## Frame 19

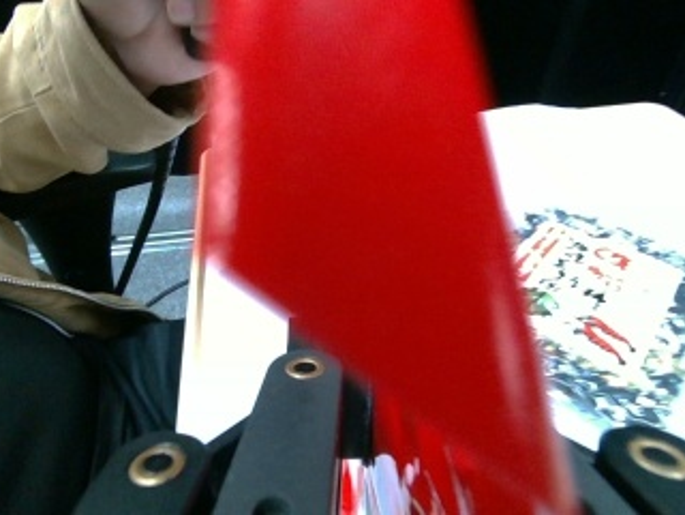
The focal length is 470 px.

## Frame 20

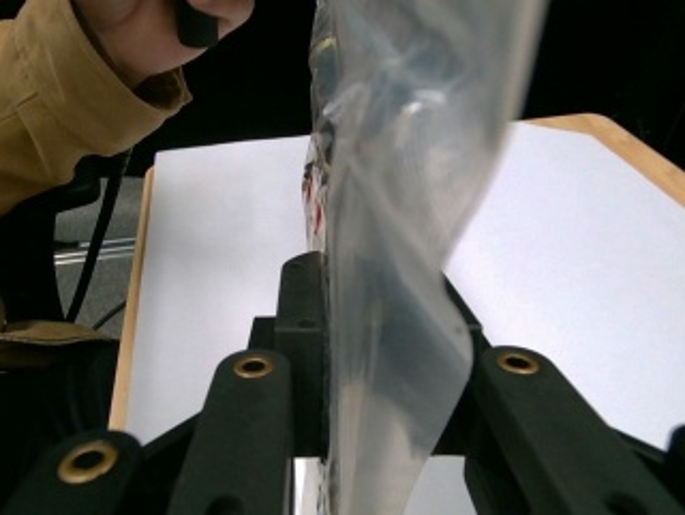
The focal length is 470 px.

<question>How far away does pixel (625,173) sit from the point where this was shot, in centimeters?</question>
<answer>50.3 cm</answer>
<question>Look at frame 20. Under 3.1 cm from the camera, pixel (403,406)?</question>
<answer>Nope</answer>
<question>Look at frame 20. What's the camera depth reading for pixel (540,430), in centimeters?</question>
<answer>5.9 cm</answer>
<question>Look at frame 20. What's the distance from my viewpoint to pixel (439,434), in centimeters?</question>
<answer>7.6 cm</answer>
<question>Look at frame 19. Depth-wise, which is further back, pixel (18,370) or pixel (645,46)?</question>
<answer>Pixel (645,46)</answer>
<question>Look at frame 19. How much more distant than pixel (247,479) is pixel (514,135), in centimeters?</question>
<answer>47.0 cm</answer>
